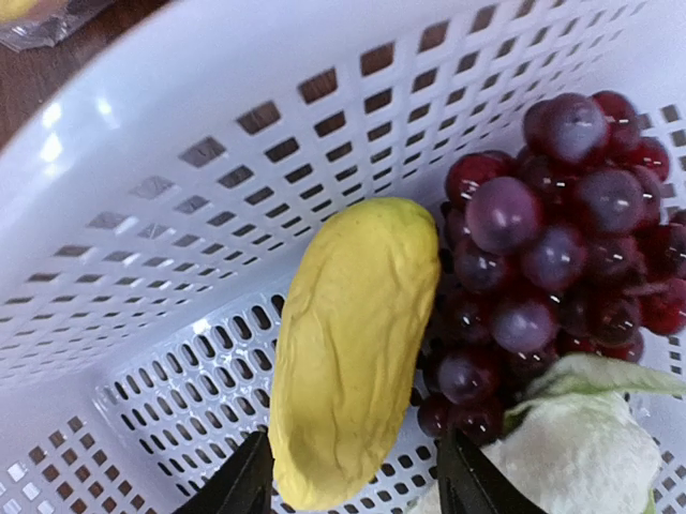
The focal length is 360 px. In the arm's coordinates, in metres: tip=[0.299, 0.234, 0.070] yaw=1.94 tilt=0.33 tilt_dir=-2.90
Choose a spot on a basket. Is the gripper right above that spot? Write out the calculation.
Basket: pixel (215, 162)
Going straight down, the gripper lands at: (352, 430)
Offset right in the picture ≈ -0.024 m
Offset up in the picture ≈ 0.074 m
Picture right, in the arm's axes = (cos(yaw), sin(yaw)) = (cos(1.94), sin(1.94)) = (-0.361, 0.933)
Picture up, in the arm's axes = (-sin(yaw), cos(yaw)) = (-0.933, -0.361)
Move = offset right * picture right + offset up * picture up = -0.024 * (-0.361, 0.933) + 0.074 * (-0.933, -0.361) = (-0.060, -0.049) m
New position = tip + move = (0.299, 0.234) + (-0.060, -0.049) = (0.239, 0.185) m
Distance to move = sqrt((-0.060)^2 + (-0.049)^2) = 0.077 m
Lined up (within 0.02 m)? 0.077 >= 0.02, so no
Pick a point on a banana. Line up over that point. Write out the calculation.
Banana: pixel (355, 342)
Going straight down, the gripper lands at: (352, 430)
Offset right in the picture ≈ 0.001 m
Offset up in the picture ≈ 0.030 m
Picture right, in the arm's axes = (cos(yaw), sin(yaw)) = (cos(1.94), sin(1.94)) = (-0.361, 0.933)
Picture up, in the arm's axes = (-sin(yaw), cos(yaw)) = (-0.933, -0.361)
Move = offset right * picture right + offset up * picture up = 0.001 * (-0.361, 0.933) + 0.030 * (-0.933, -0.361) = (-0.028, -0.010) m
New position = tip + move = (0.299, 0.234) + (-0.028, -0.010) = (0.271, 0.224) m
Distance to move = sqrt((-0.028)^2 + (-0.010)^2) = 0.030 m
Already lined up (within 0.02 m)? 0.030 >= 0.02, so no
